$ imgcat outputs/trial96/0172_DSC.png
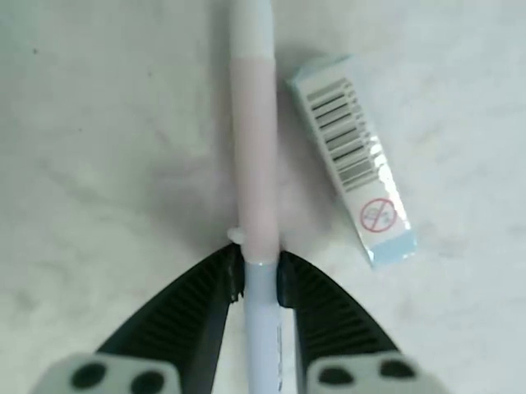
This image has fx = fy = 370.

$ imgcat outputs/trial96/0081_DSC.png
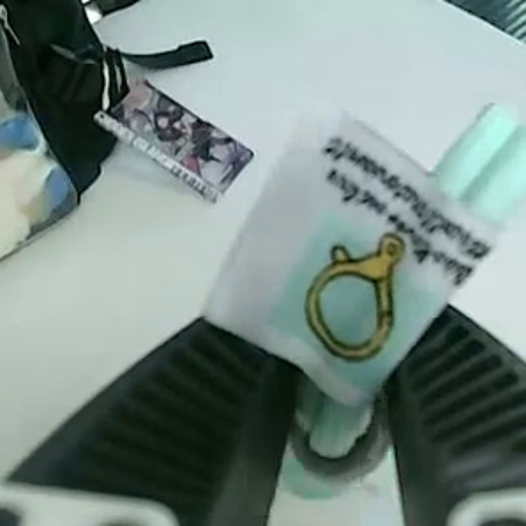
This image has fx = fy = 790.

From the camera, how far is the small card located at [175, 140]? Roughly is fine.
54 centimetres
